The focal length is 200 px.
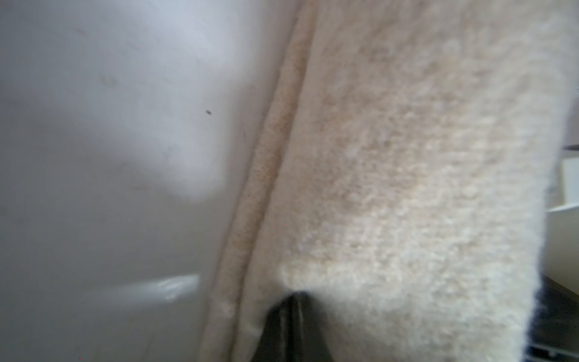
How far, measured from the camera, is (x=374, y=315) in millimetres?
76

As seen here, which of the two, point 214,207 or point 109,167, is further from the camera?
point 214,207

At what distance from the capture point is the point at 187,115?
2.40 inches

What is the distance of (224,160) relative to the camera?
2.88 inches

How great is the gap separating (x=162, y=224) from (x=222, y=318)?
0.145 ft

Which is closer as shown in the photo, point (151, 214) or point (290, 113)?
point (151, 214)

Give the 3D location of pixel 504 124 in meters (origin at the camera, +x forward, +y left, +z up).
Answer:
(0.050, -0.054, 0.012)

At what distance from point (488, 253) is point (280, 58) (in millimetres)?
96

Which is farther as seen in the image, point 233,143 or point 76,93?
point 233,143

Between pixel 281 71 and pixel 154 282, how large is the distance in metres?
0.084

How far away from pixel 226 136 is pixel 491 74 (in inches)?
2.98

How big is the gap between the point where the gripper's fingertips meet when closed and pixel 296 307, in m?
0.020

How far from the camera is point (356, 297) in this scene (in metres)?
0.076

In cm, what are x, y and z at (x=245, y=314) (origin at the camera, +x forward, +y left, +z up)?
(7.9, 1.7, -5.0)

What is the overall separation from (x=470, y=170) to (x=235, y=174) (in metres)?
0.073

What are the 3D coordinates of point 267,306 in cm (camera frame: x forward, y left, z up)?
(7.7, 0.8, -4.6)

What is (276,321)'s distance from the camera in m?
0.070

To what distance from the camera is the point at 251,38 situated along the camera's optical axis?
0.240 feet

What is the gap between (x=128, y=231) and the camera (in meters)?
0.054

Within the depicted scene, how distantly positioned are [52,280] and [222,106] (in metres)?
0.058

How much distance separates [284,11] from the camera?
8.3 cm

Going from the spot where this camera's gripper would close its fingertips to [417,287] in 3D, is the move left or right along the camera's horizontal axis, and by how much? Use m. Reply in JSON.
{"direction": "right", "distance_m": 0.042}

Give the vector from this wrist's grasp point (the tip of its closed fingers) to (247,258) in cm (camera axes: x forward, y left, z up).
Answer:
(-1.3, 1.7, 2.0)

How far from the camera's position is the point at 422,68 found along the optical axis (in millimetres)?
51
